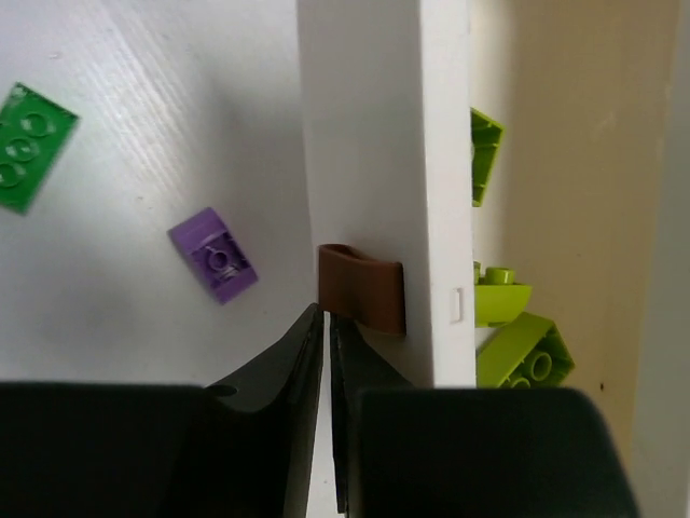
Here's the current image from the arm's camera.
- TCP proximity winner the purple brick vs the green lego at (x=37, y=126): purple brick
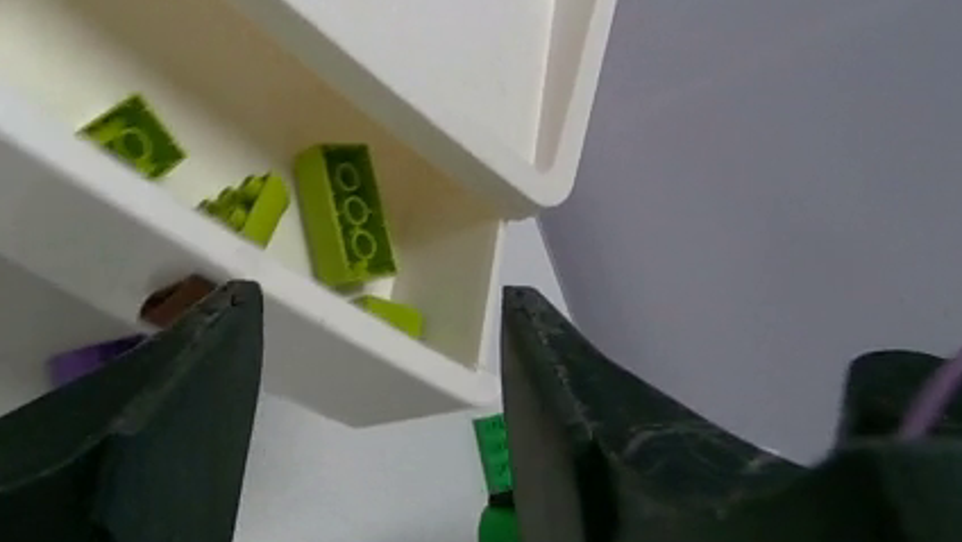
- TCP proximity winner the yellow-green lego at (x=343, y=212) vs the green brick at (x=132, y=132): green brick
